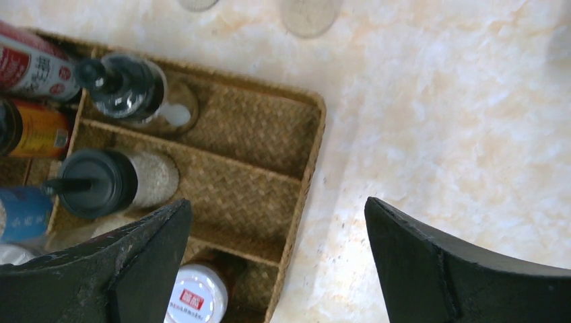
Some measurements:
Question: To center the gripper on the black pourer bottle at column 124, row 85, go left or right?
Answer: Should be left.

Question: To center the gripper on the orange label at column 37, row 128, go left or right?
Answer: Should be left.

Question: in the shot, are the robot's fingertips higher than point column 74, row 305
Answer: Yes.

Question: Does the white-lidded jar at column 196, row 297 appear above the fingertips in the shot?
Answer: No.

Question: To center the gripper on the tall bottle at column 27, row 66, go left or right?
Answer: Should be left.

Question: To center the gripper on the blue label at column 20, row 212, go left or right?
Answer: Should be left.

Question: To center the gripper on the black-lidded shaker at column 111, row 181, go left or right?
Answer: Should be left.

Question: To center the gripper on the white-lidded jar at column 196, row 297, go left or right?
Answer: Should be left.

